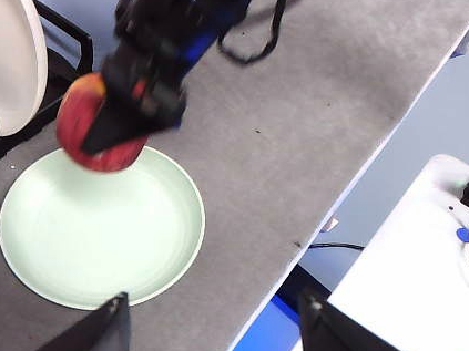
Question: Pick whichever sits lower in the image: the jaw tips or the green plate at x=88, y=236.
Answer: the jaw tips

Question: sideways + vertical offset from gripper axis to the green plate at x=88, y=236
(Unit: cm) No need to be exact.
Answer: 13 centimeters left, 13 centimeters down

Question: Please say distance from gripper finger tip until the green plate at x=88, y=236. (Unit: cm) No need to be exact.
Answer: around 40 centimeters

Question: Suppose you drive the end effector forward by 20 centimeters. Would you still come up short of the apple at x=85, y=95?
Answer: yes

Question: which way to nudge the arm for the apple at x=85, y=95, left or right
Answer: left

